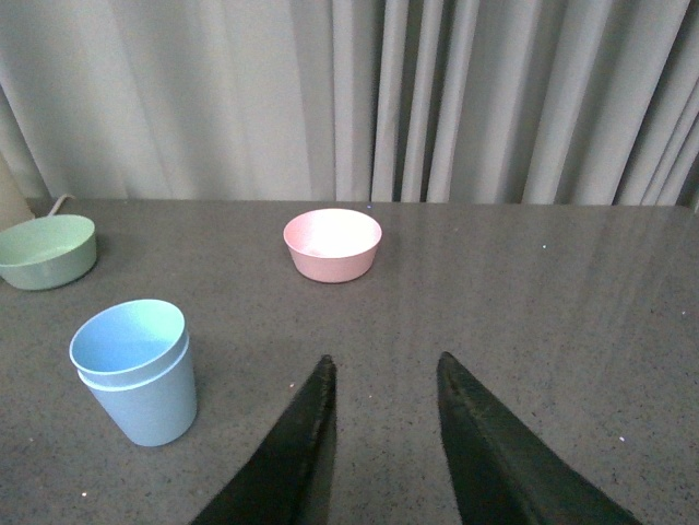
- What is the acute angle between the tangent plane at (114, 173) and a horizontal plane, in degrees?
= 86
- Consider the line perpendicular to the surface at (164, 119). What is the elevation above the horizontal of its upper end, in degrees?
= 2
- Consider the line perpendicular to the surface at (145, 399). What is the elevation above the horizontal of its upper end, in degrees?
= 9
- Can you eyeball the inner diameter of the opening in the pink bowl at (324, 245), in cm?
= 12.4
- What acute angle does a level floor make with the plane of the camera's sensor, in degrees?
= 58
